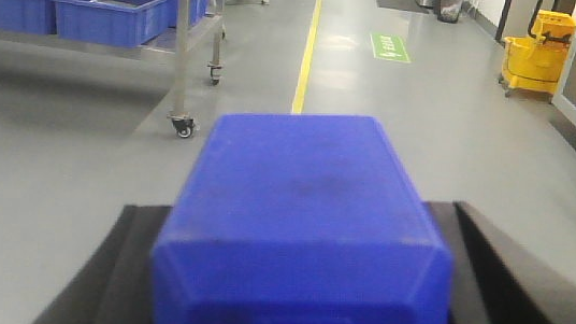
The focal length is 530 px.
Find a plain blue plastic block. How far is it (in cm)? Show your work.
Pixel: (301, 256)
Edges: (157, 242), (443, 242)
Apparent size = 443 - 157 = 286 px
Actual size ~ 3.9 cm
Depth = focal length * actual size / apparent size = 530 * 3.9 / 286 = 7.2 cm
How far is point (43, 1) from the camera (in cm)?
200.1
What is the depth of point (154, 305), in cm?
7.6
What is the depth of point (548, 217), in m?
2.11
